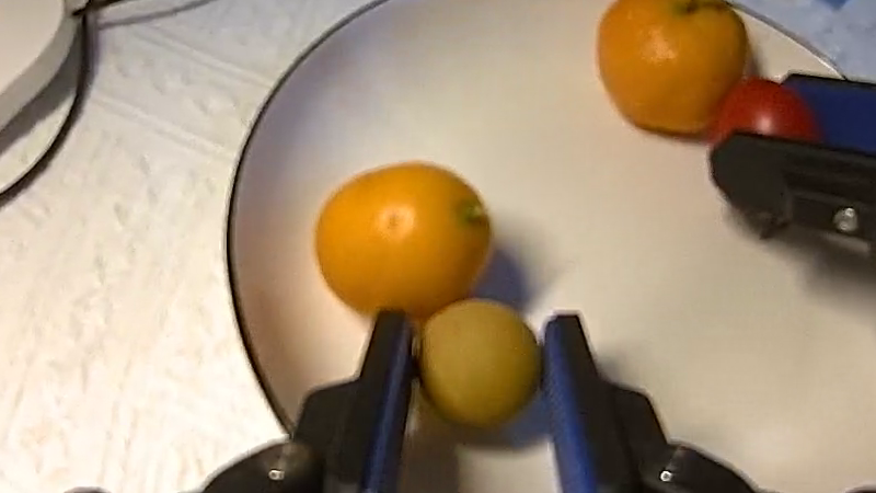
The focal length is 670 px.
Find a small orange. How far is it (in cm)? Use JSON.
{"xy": [400, 237], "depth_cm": 12.3}
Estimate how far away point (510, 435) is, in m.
0.13
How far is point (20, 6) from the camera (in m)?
0.18
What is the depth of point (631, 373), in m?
0.14
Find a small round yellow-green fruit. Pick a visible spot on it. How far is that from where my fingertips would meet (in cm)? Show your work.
Where the fingertips would meet: pixel (470, 344), depth ≈ 13.1 cm
Small round yellow-green fruit: pixel (480, 360), depth ≈ 11.0 cm
Ahead = object depth - fingertip depth = 11.0 - 13.1 = -2.1 cm
Right of the fingertips ≈ 0.2 cm
Down from the fingertips ≈ -0.2 cm
Straight-line distance = √(ahead² + right² + down²) = √((-2.1)² + 0.2² + (-0.2)²) = 2.1 cm
